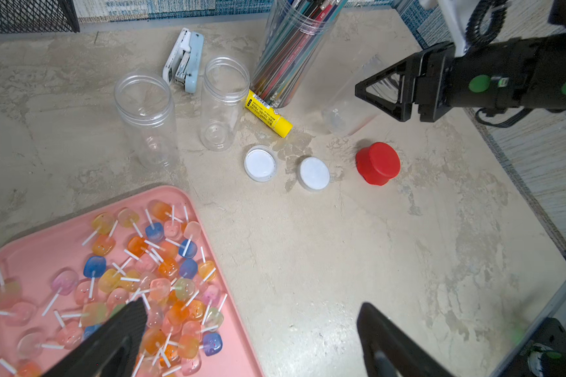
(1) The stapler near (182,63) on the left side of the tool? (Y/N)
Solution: Y
